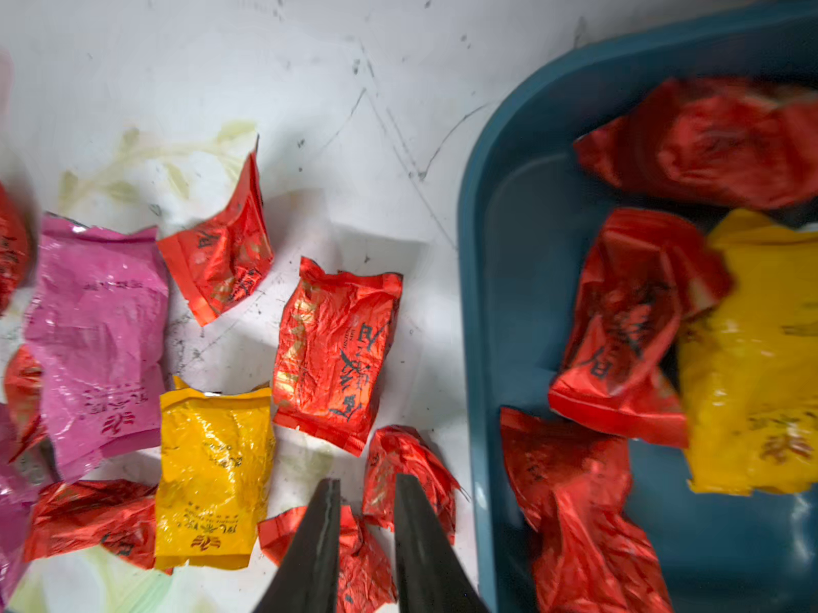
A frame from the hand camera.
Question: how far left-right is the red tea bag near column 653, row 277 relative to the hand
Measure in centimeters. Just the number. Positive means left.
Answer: -11.6

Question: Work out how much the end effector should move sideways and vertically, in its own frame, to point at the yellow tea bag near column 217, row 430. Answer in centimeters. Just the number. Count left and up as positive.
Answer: +7.9, -5.1

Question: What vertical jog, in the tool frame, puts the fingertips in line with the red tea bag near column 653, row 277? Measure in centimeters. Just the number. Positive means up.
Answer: +3.3

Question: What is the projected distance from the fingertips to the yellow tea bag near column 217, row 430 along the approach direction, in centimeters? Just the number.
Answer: 7.0

